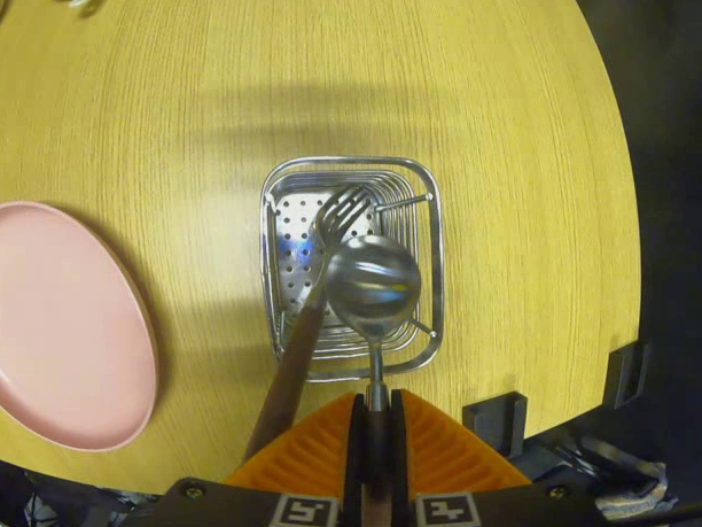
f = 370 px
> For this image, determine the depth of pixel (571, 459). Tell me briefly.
963 millimetres from the camera.
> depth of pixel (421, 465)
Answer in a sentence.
I'd estimate 89 millimetres.
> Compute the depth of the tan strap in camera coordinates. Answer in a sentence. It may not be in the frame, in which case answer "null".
null
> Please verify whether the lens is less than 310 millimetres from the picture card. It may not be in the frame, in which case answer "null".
null
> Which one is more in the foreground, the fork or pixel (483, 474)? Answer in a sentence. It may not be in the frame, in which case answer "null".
That's pixel (483, 474).
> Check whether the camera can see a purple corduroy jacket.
No.
